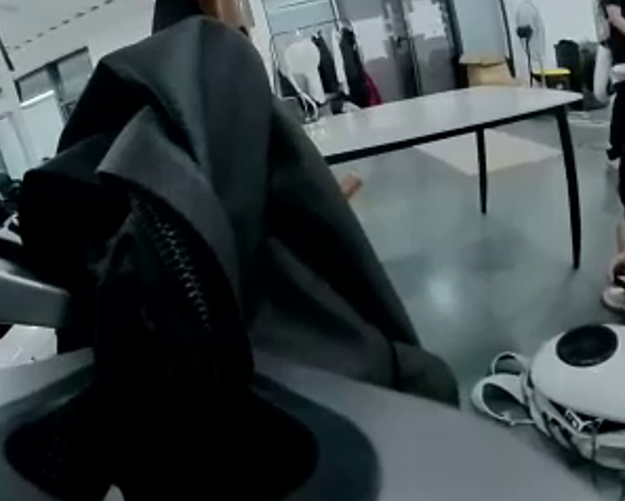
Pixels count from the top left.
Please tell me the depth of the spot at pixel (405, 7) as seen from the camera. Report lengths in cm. 376.0 cm.
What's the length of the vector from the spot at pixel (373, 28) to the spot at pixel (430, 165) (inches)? 139.6 in.
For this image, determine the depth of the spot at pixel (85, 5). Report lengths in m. 2.482 m.
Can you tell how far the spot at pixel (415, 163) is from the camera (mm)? 1353 mm.
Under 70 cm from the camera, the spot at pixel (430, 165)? No.
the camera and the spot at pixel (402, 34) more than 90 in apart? Yes.
